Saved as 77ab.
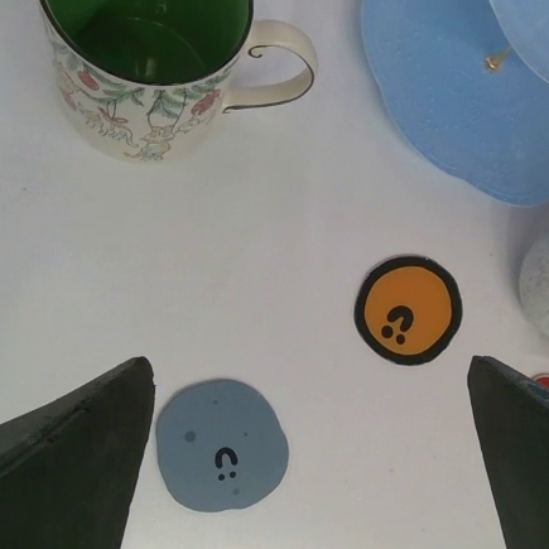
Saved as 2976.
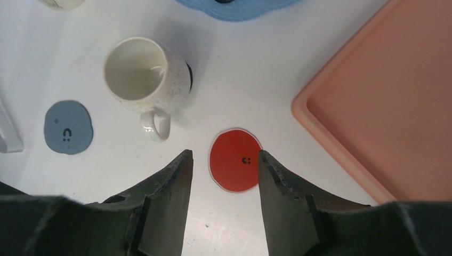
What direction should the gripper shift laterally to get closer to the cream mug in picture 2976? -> Left.
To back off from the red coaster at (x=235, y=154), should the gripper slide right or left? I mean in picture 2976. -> Left.
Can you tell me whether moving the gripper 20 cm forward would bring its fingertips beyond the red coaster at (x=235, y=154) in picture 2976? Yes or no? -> Yes.
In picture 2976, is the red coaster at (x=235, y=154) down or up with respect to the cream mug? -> Down.
